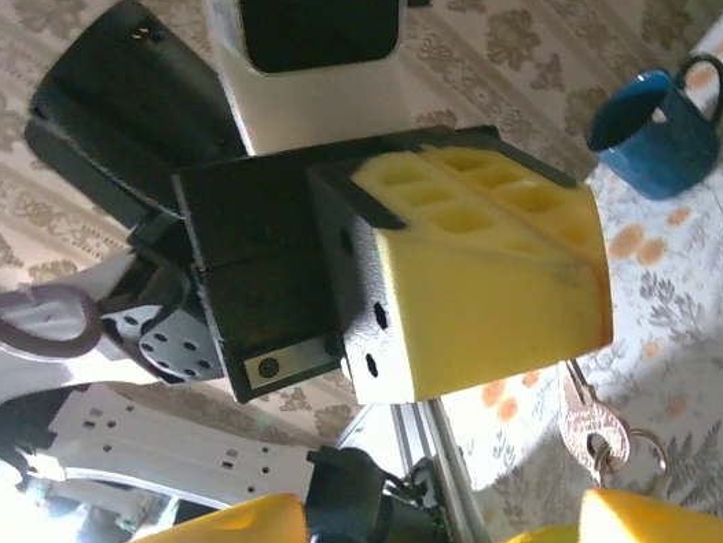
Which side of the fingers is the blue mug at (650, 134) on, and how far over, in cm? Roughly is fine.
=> Right by 18 cm.
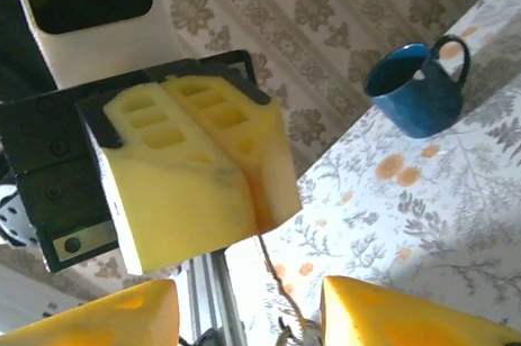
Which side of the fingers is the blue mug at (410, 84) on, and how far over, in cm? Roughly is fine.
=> Right by 18 cm.
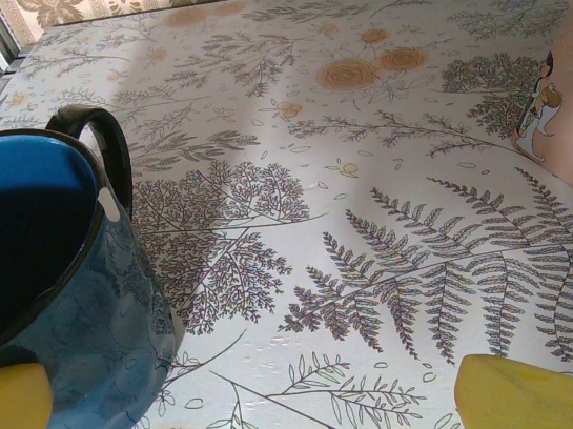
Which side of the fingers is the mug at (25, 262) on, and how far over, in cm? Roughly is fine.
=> Left by 9 cm.
